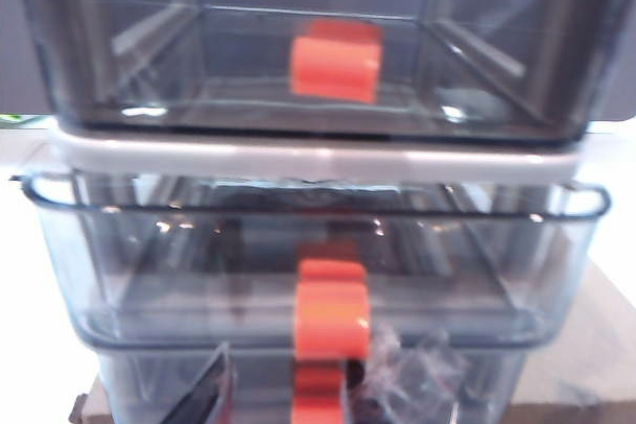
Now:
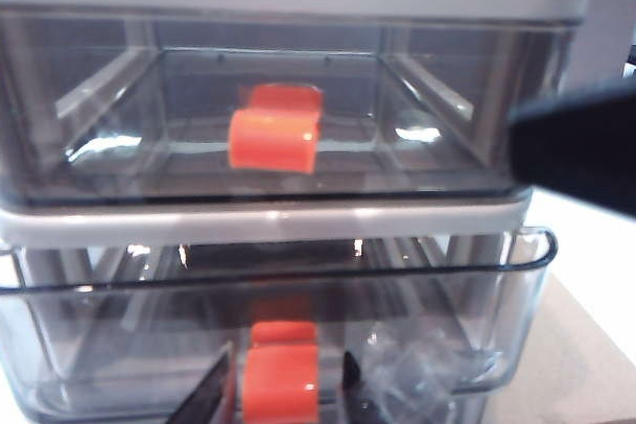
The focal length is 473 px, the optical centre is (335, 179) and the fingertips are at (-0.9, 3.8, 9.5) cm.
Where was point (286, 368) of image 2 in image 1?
[337, 304]
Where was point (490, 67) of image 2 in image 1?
[546, 17]
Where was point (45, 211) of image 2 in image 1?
[103, 135]
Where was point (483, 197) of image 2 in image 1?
[534, 147]
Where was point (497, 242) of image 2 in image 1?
[545, 197]
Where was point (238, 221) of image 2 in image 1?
[289, 155]
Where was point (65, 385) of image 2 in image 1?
[115, 313]
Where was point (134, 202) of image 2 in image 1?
[189, 131]
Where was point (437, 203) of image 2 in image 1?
[487, 150]
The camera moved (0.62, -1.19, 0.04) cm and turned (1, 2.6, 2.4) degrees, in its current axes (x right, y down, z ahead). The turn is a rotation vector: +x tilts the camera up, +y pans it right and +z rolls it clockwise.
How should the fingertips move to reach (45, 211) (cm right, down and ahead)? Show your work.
In image 1: (103, 135)
Lens distortion: small
With the camera's turn undone = (103, 135) rotated by (-1, -2.6, -2.4) degrees = (75, 153)
Disparity in y = 153 - 211 = -58 px
Pixels from centre = 153 - 179 = -26 px
Depth = (focal length * move down - pixels from centre * move ahead) / disparity = (473 * (-1.19) - (-26) * 0.04) / (-58) = (-562.87 - (-1.04)) / (-58) = -561.83 / (-58) = 9.7 cm
Right of the camera = (x - centre x) * depth / focal length = (45 - 335) * 9.7 / 473 = -5.9 cm
Down from the camera = (y - centre y) * depth / focal length = (211 - 179) * 9.7 / 473 = 0.7 cm
From the fingertips = (right, down, depth) - fingertips = (-5.9, 0.7, 9.7) - (-0.9, 3.8, 9.5) = (-5.0, -3.1, 0.2) cm
Is that point where the fingertips would close? no
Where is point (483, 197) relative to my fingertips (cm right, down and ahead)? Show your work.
In image 1: (534, 147)
Lens distortion: small
With the camera's turn undone = (534, 147) rotated by (-1, -2.6, -2.4) degrees = (508, 148)
Disparity in y = 148 - 197 = -49 px
Pixels from centre = 148 - 179 = -31 px
Depth = (focal length * move down - pixels from centre * move ahead) / disparity = (473 * (-1.19) - (-31) * 0.04) / (-49) = (-562.87 - (-1.24)) / (-49) = -561.63 / (-49) = 11.5 cm
Right of the camera = (x - centre x) * depth / focal length = (483 - 335) * 11.5 / 473 = 3.6 cm
Down from the camera = (y - centre y) * depth / focal length = (197 - 179) * 11.5 / 473 = 0.4 cm
From the fingertips = (right, down, depth) - fingertips = (3.6, 0.4, 11.5) - (-0.9, 3.8, 9.5) = (4.5, -3.4, 2.0) cm
Is that point where the fingertips would close? no
